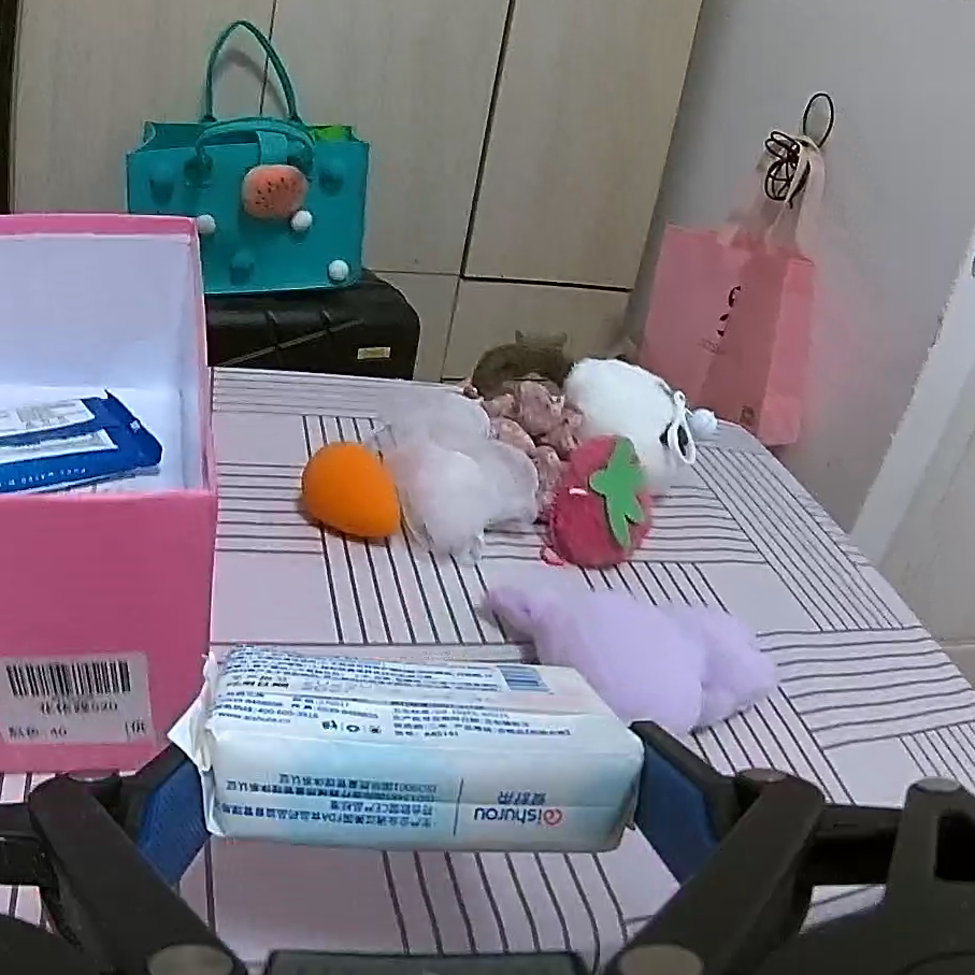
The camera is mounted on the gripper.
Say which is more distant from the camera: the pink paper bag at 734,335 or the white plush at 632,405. the pink paper bag
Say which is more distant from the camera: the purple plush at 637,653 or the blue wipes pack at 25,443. the blue wipes pack
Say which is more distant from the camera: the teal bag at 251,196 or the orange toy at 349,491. the teal bag
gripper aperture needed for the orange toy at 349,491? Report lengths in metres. 0.047 metres
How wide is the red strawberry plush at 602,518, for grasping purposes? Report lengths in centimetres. 5.2 centimetres
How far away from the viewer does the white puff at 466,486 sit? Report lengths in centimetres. 36.7 centimetres
